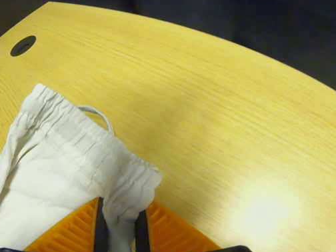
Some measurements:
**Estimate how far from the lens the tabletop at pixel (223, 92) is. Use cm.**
17.4 centimeters.

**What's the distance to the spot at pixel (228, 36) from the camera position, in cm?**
46.3 centimeters.

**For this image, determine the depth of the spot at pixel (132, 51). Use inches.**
8.4 inches.

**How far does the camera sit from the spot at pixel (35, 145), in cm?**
14.7 centimeters.

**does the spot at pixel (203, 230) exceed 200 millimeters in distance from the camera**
Nope.

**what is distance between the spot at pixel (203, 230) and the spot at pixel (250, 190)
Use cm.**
4.3 centimeters.

